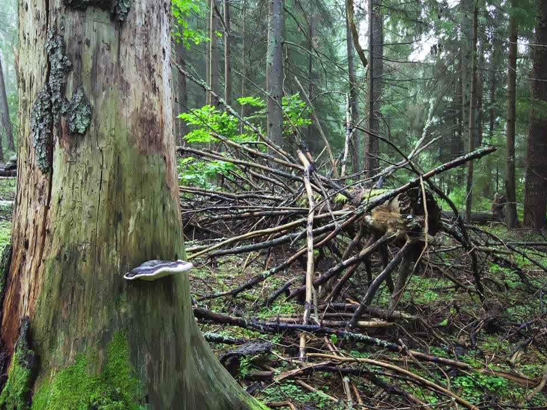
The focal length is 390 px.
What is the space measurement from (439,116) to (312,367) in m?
18.5

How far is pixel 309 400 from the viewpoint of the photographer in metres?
2.35

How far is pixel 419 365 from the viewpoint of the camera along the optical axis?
9.47ft

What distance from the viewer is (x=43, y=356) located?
1.50 m

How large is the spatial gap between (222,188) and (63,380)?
586 cm

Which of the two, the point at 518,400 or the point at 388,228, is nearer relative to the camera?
the point at 518,400

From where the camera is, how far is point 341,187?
4.67m

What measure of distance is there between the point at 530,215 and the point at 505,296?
24.6 feet

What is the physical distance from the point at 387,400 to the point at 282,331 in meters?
0.90

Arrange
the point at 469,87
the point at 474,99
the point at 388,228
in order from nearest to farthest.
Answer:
the point at 388,228 < the point at 474,99 < the point at 469,87

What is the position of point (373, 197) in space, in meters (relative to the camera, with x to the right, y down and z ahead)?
(0.90, -0.07, 3.62)

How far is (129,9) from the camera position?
154 cm

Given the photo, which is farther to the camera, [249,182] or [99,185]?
[249,182]

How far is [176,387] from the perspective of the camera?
1.64 meters

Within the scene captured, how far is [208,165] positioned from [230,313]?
9.53ft

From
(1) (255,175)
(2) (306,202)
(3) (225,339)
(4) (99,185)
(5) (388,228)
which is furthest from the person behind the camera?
(1) (255,175)

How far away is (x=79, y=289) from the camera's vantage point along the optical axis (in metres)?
1.48

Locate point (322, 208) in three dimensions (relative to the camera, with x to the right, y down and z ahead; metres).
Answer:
(0.54, 0.03, 4.42)

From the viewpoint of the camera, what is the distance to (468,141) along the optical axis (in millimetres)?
13539

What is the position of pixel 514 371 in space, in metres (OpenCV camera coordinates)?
(1.78, 1.24, 3.01)

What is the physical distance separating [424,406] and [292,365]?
0.85m

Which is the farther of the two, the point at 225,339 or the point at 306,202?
the point at 306,202

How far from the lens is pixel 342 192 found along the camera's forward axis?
408cm
